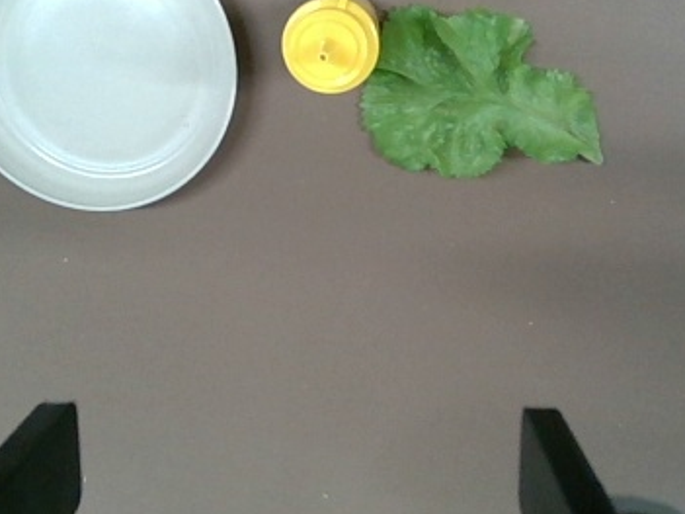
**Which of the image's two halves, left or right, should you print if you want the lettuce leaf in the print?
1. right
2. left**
1.

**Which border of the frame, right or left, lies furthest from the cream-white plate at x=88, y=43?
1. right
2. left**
1.

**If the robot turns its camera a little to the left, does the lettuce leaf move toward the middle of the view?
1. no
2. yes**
1.

